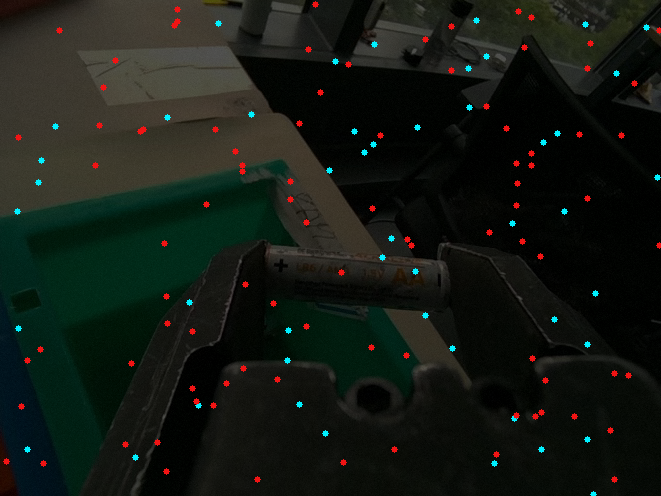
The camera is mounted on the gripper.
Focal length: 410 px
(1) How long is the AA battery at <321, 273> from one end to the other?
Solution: About 4.5 centimeters
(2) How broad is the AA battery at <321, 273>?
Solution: About 1.3 centimeters
